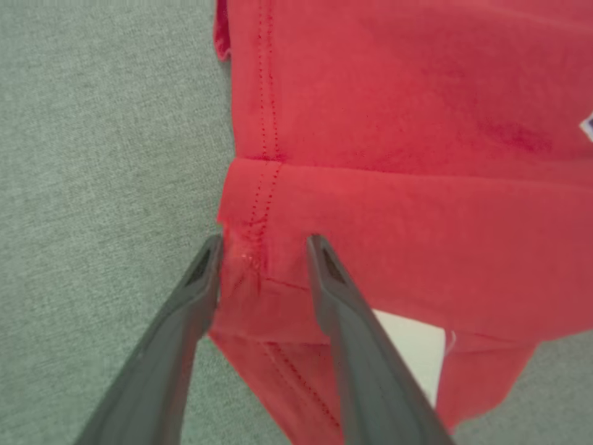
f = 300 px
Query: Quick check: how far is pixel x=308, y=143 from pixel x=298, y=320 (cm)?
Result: Around 7.1 centimeters
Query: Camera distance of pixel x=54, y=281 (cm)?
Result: Around 10.2 centimeters
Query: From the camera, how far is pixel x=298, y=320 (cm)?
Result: Around 10.9 centimeters
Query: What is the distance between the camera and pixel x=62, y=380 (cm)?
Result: Around 9.7 centimeters
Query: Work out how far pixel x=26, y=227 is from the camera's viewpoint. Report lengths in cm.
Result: Around 10.3 centimeters
